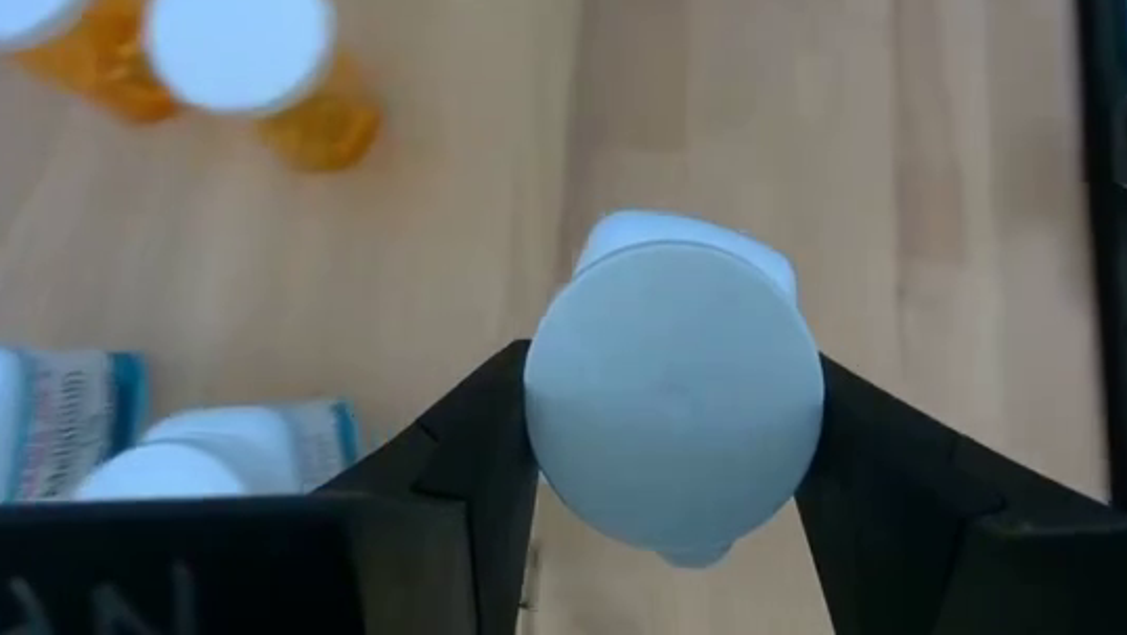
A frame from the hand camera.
To fit around the white bottle, the fingers should spread 1.5 inches.
